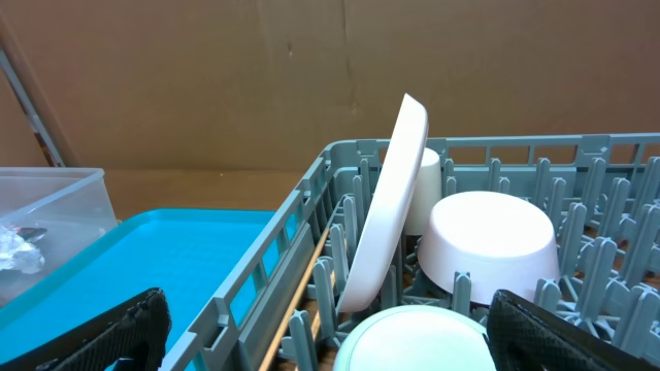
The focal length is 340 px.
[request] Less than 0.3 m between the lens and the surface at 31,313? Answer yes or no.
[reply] no
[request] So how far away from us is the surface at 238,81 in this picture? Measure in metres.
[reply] Looking through the camera, the surface at 238,81 is about 0.630 m away.
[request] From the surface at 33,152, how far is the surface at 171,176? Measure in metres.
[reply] The surface at 33,152 and the surface at 171,176 are 0.512 m apart.
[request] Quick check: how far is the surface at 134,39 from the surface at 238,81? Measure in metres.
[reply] distance from the surface at 134,39 to the surface at 238,81 is roughly 0.238 m
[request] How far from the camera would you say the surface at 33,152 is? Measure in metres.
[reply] The distance from the camera to the surface at 33,152 is 0.920 m.
